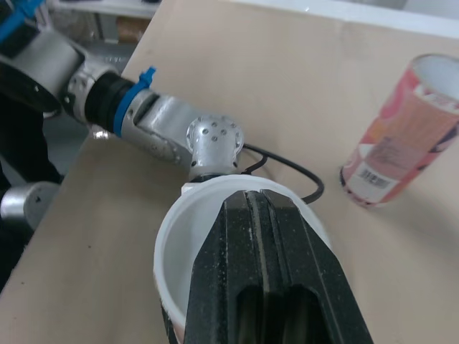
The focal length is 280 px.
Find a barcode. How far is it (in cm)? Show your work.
Position in the image: (367, 175)
Edge pixels: (361, 172), (386, 186)
Span in pixels = √((386 - 361)² + (186 - 172)²) = 29 px
Actual span ≈ 2.7 cm
Distance from the camera = focal length · actual span / span in pixels = 280 · 2.7 / 29 = 26.1 cm
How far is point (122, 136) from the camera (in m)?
0.27
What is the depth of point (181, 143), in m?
0.26
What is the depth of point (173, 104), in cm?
26.5
